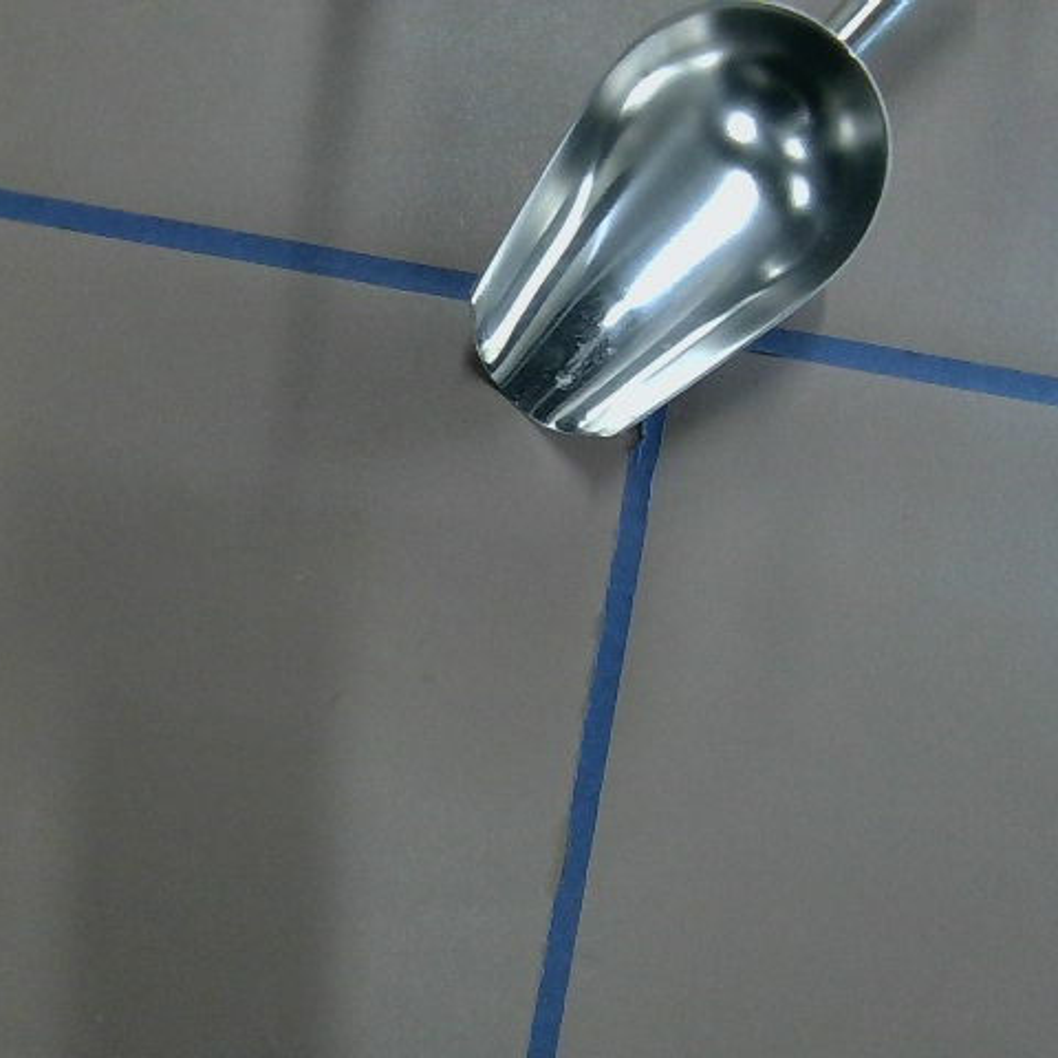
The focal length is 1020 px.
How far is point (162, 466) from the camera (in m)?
0.360
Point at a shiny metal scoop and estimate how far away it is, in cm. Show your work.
Pixel: (713, 186)
Endpoints: (577, 119), (828, 279)
Span in the image = √((828 − 577)² + (279 − 119)²) = 298 px
Actual span ≈ 9.7 cm
Distance from the camera = focal length × actual span / span in the image = 1020 × 9.7 / 298 = 33.2 cm
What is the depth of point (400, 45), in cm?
36.3
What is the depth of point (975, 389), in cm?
36.9
